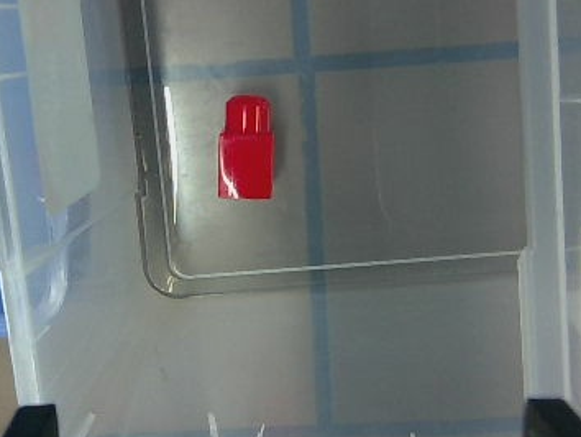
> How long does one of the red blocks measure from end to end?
6.0 centimetres
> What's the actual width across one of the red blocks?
3.2 centimetres
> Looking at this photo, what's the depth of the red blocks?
43.1 centimetres
